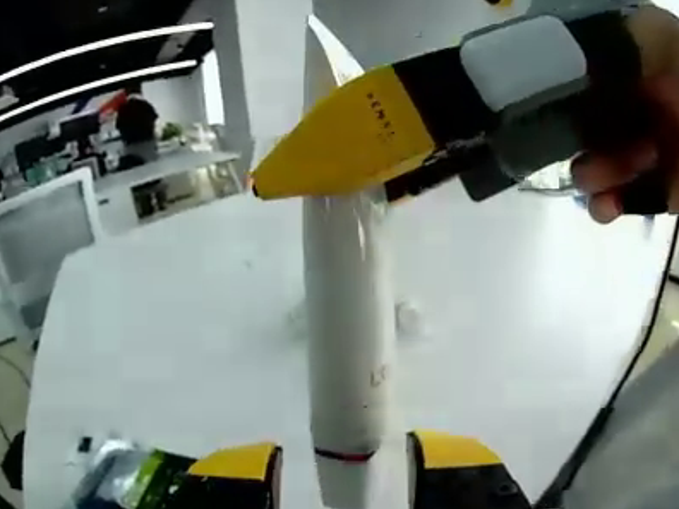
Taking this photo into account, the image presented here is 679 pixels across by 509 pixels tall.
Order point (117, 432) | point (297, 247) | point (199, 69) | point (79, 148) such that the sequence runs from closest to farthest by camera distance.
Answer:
point (117, 432)
point (297, 247)
point (79, 148)
point (199, 69)

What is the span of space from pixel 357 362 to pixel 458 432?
236 millimetres

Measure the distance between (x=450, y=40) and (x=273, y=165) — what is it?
302.7cm

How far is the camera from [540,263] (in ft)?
1.803

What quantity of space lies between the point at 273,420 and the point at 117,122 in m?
4.280

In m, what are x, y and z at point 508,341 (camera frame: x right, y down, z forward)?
(0.197, 0.101, 0.384)

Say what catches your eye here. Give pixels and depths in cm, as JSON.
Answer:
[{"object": "white REVITALIFT tube", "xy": [348, 340], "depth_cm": 10.8}, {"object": "white bench", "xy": [186, 340], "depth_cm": 45.7}, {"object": "green-and-black packet", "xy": [143, 480], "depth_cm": 24.8}]

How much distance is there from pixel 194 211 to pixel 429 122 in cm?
110.0

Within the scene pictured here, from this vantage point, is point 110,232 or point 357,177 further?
point 110,232

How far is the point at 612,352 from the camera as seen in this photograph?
33.1 centimetres

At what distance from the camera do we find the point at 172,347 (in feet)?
1.455

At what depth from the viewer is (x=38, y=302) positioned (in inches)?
35.67

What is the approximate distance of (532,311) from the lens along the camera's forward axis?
1.421 feet

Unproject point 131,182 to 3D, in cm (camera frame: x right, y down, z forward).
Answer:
(-142.3, -50.5, 217.0)

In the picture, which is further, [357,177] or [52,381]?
[52,381]

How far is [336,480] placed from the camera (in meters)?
0.113

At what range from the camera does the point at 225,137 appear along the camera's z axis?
10.313 feet

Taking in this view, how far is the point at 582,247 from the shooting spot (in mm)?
586
